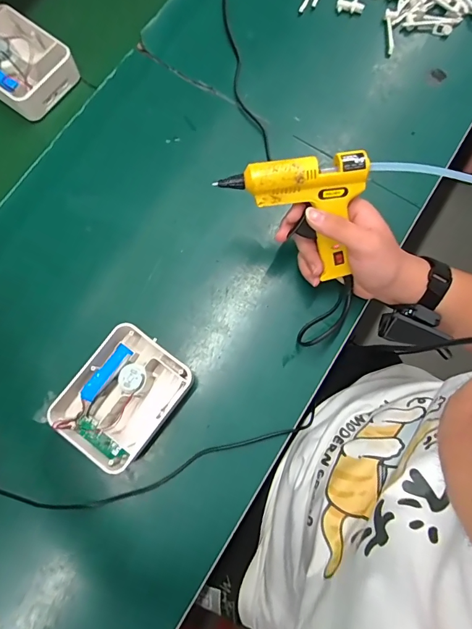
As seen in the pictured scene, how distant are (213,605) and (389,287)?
471 mm

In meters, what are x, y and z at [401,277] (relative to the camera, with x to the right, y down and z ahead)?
(0.169, -0.037, 0.400)

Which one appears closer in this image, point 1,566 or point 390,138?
point 1,566

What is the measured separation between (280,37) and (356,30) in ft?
0.35

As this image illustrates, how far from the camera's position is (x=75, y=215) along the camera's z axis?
18.50 inches

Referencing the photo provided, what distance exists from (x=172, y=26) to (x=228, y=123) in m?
0.16

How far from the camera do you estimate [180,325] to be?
45.8 cm

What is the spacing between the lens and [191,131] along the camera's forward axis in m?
0.51

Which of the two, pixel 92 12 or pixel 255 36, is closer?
pixel 255 36

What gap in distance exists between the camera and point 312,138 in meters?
0.51

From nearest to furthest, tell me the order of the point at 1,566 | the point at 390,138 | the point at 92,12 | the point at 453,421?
the point at 453,421
the point at 1,566
the point at 390,138
the point at 92,12

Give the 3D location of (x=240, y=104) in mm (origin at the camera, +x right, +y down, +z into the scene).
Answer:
(5, -275, 513)

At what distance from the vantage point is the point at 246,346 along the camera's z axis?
1.480ft

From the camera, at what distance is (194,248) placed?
1.603ft

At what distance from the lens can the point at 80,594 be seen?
1.298 ft

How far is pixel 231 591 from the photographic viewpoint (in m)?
0.51

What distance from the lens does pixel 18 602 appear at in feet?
1.29

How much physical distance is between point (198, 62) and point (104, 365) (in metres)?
0.41

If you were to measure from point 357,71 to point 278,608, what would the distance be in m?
0.70

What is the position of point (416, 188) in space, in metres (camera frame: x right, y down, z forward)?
(0.221, -0.154, 0.480)

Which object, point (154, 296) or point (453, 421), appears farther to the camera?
point (154, 296)

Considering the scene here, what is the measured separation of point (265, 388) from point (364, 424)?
0.13 m

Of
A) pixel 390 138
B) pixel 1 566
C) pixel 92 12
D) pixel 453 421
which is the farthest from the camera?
pixel 92 12
